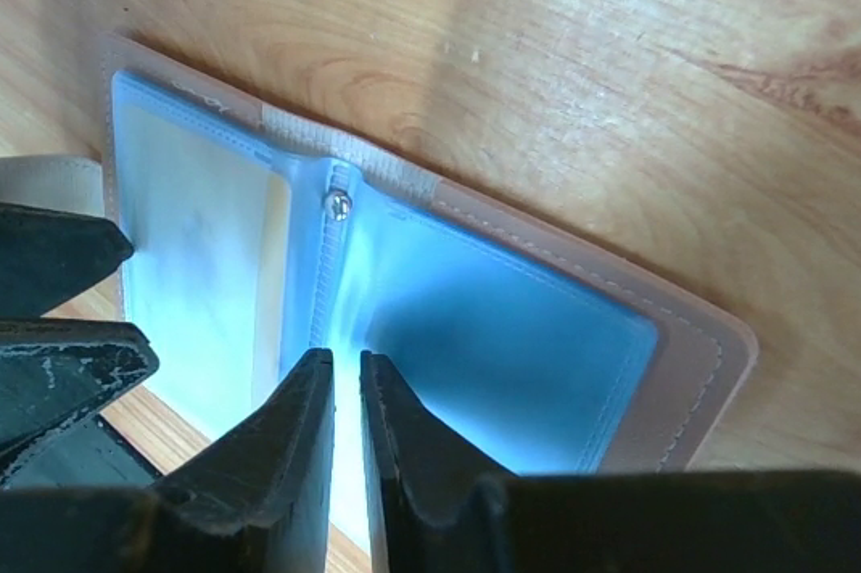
> How far forward of the tool tip is the card holder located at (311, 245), along the tool axis in mm?
22 millimetres
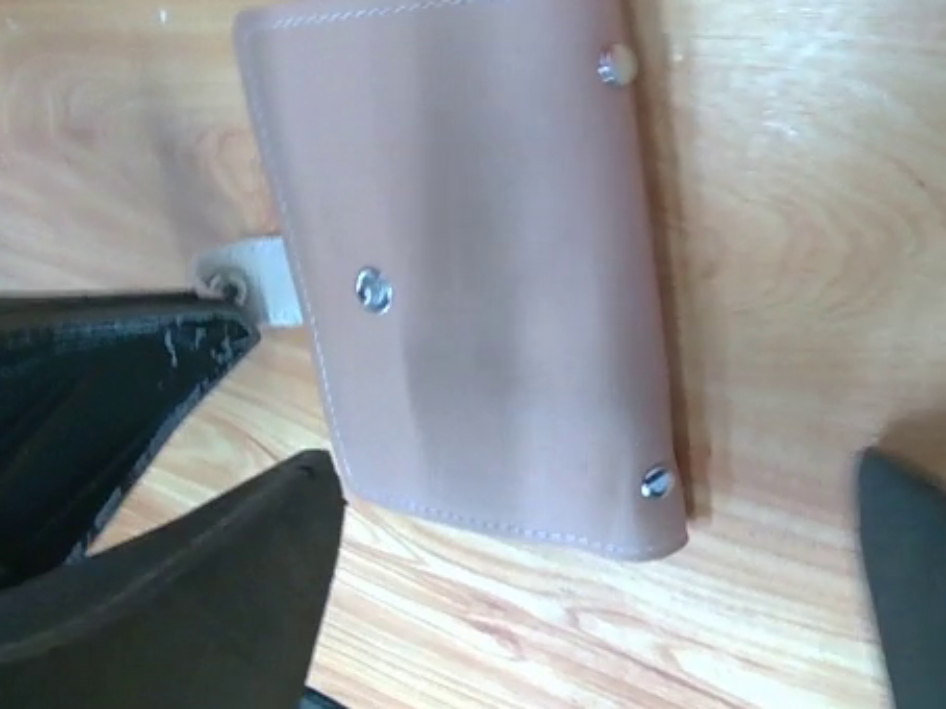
> How far forward of the tool tip is the taupe-pink card holder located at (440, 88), along the tool axis in mm?
52 millimetres
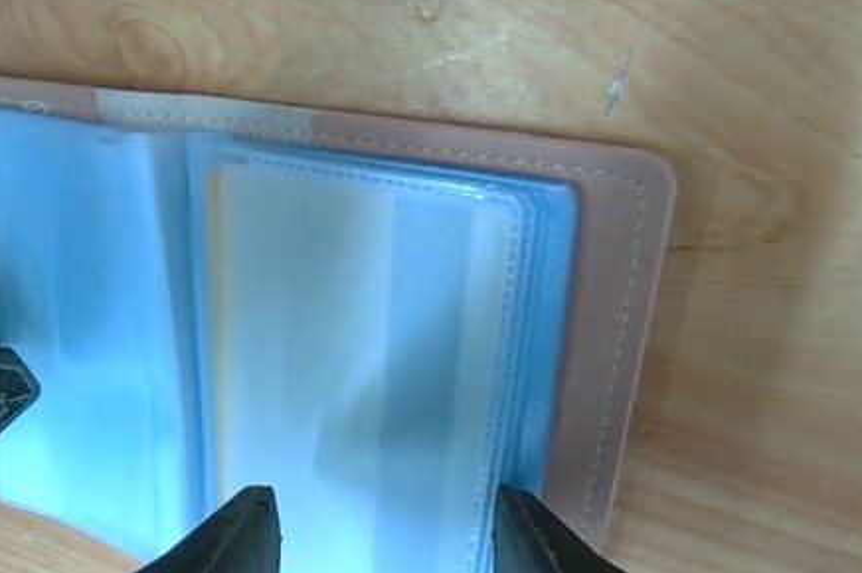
> How far forward of the tool tip is the card holder located at (319, 317), along the tool axis in mm?
26 millimetres
